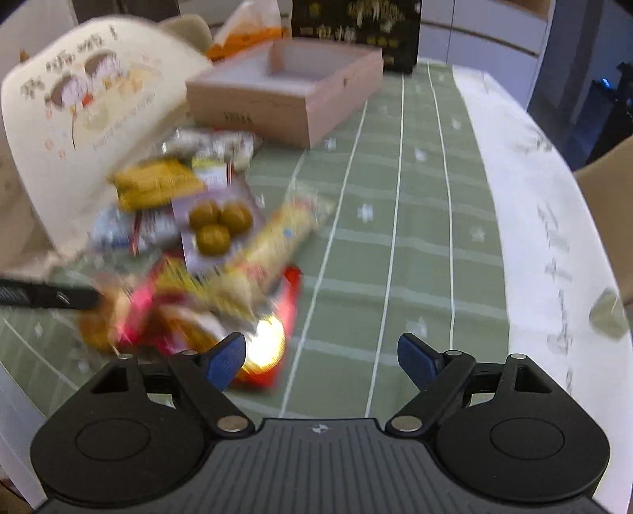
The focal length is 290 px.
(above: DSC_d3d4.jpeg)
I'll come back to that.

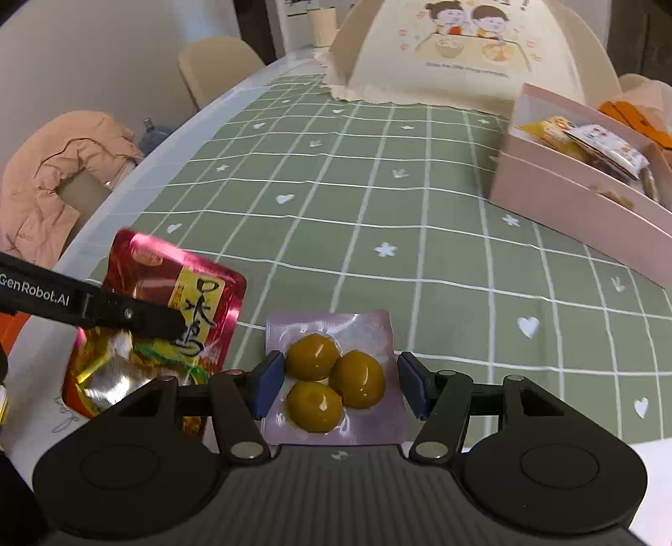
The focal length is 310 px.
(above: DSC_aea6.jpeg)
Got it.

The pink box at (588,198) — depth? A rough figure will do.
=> 7 inches
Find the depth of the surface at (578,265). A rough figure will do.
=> 8 inches
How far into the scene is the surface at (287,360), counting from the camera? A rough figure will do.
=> 6 inches
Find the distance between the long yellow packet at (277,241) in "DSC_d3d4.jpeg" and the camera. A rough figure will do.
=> 8 inches
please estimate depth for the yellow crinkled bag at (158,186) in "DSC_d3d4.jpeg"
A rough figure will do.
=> 9 inches
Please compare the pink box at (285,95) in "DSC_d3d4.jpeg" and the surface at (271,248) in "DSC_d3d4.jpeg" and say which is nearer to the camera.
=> The surface at (271,248) in "DSC_d3d4.jpeg"
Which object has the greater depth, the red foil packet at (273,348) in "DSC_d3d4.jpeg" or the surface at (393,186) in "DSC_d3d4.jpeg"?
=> The surface at (393,186) in "DSC_d3d4.jpeg"
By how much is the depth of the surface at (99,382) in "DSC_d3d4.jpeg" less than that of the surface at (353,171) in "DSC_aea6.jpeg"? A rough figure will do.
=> 9 inches
